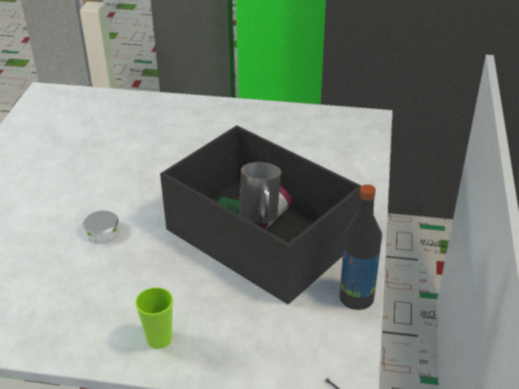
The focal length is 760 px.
### What is the distance between pixel x=236, y=218 and the cup at x=158, y=322, measured point to point?
Looks like 0.28 m.

### What's the camera's distance to pixel x=237, y=189?
Close to 1.95 m.

### Has the cup at x=158, y=322 got more than 0.82 m of space between it and the camera? (Y/N)
Y

### which one closer to camera, the bottle at x=361, y=254 or the can at x=101, y=226?
The bottle, I think.

### From the camera, how far is the mug at x=259, y=192?
The mug at x=259, y=192 sits about 1.66 m away.

### Tell me the distance from the viewpoint to pixel x=375, y=282.
1.60 m from the camera.

### Please report the distance between the lens and pixel x=59, y=126.
Looks like 2.19 m.

### Camera-to-pixel x=236, y=218 range?
The depth is 1.61 m.

